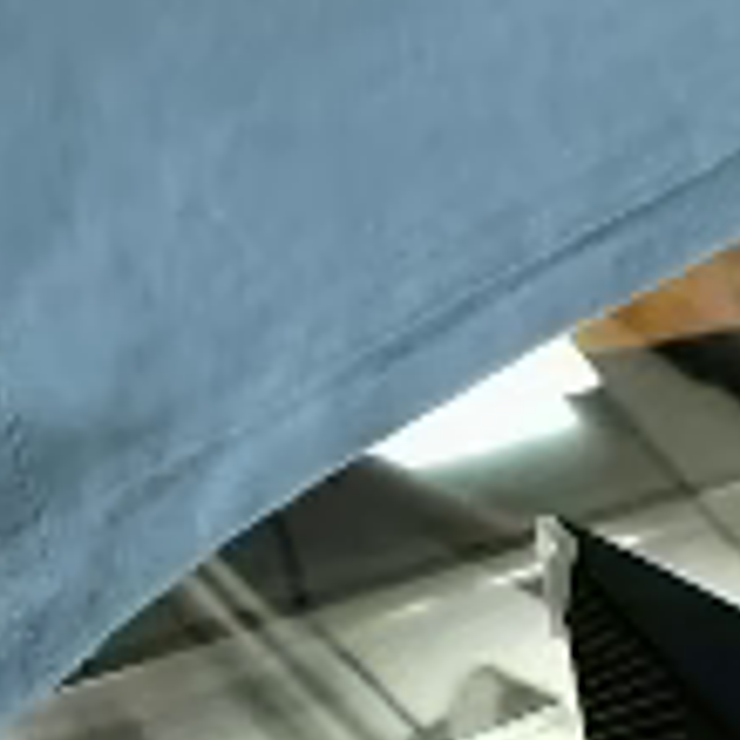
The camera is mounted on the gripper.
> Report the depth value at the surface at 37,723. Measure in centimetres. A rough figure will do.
That's 26 cm.
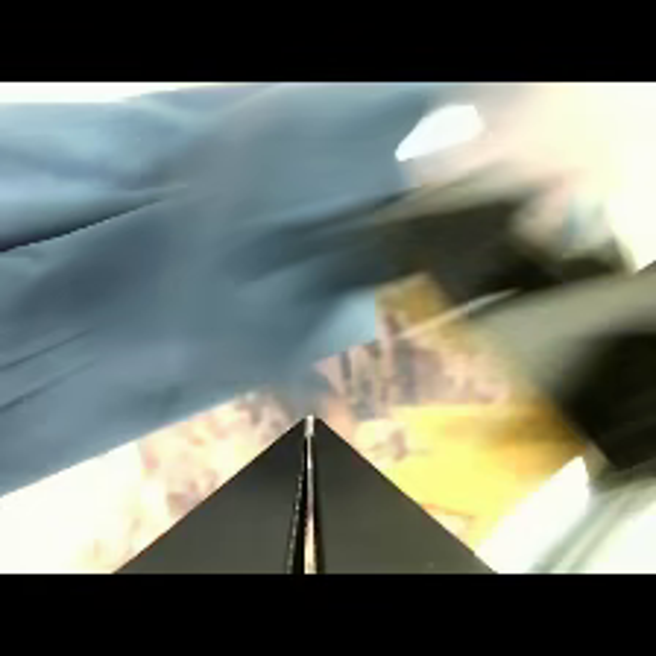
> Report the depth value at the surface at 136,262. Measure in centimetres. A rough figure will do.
That's 40 cm.
